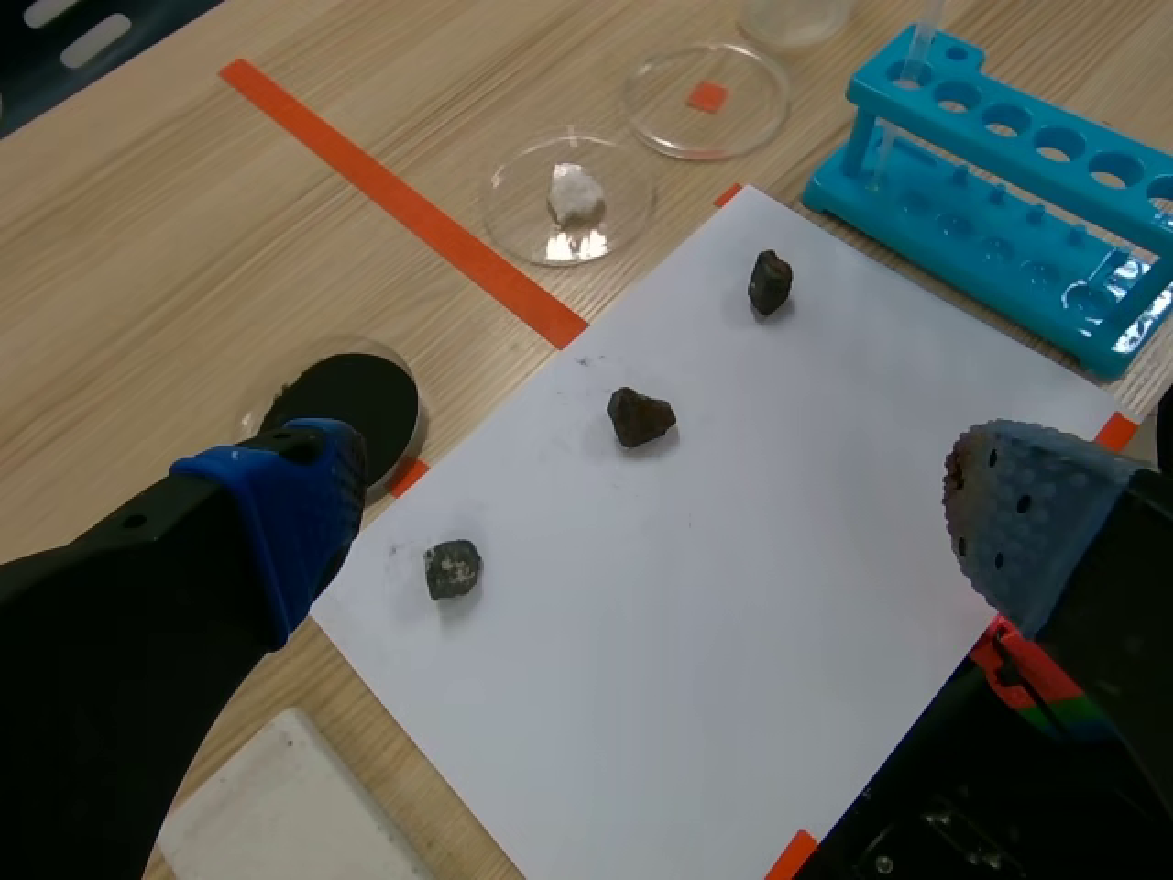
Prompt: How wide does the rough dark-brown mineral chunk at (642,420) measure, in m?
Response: 0.025 metres

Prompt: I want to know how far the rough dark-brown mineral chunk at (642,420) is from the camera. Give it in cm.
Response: 30.0 centimetres

